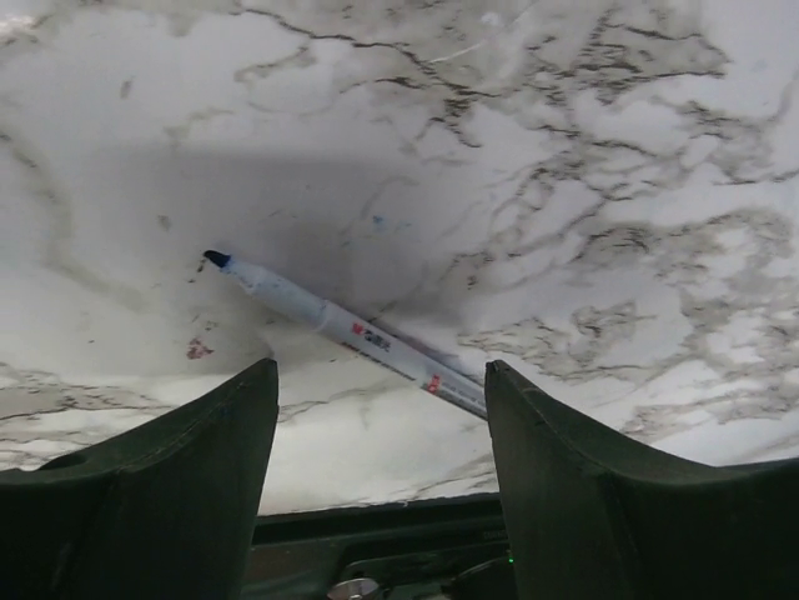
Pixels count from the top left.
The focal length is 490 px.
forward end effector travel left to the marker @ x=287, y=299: 0.5 cm
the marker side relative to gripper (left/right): left
